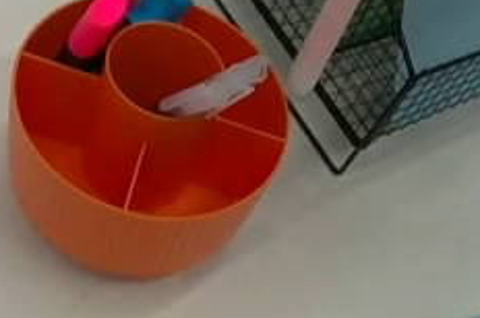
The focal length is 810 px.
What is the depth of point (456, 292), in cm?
55.6
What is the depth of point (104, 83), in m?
0.401
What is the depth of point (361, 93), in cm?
59.7
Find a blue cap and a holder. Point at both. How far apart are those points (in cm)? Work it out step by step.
Blue cap: at (162, 1), depth ≈ 44.5 cm
Holder: at (127, 170), depth ≈ 43.5 cm
Offset in the image plane ≈ 9.6 cm
Depth offset = 44.5 − 43.5 = 1.0 cm
Straight-line distance = √(offset in the image plane² + depth offset²) = √(9.6² + 1.0²) = 9.7 cm
